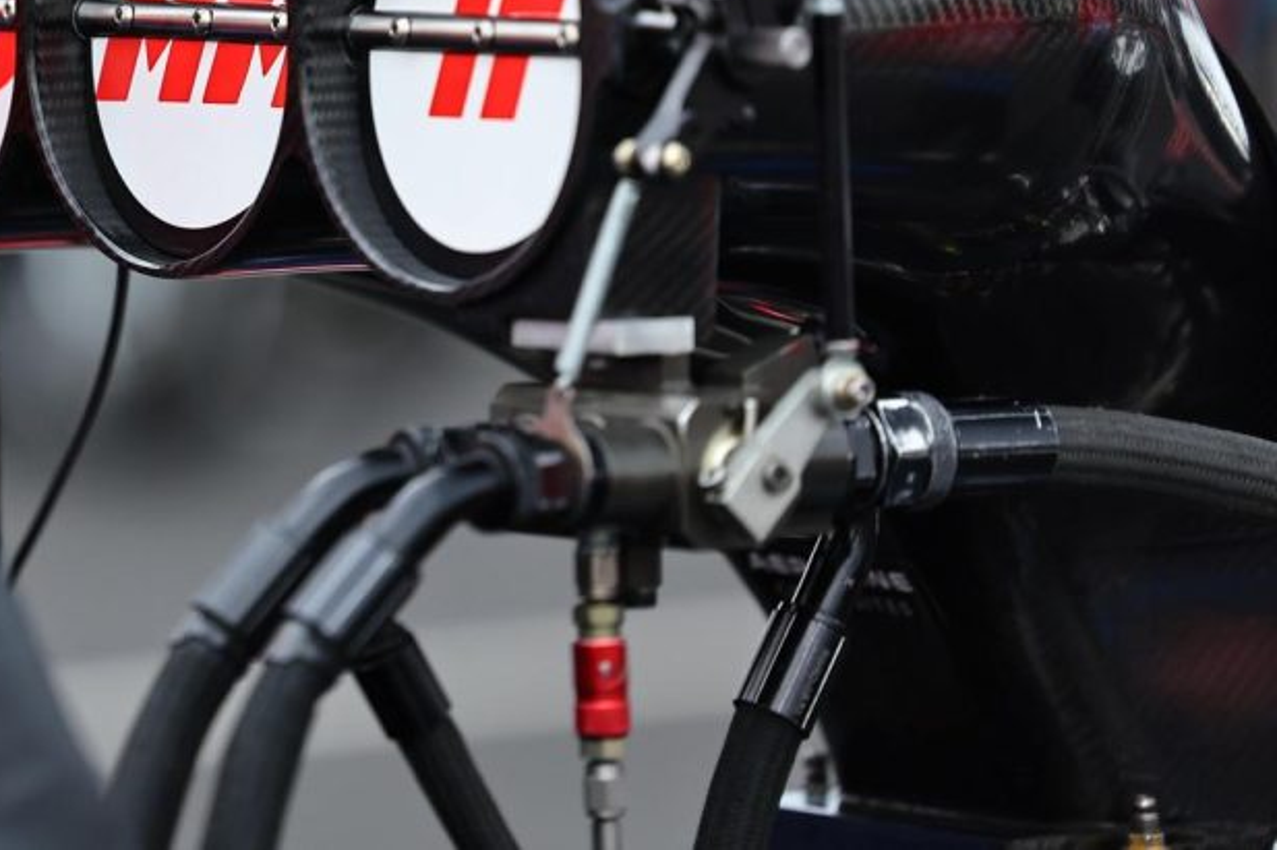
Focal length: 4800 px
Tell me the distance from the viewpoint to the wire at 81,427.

223.0 centimeters or so.

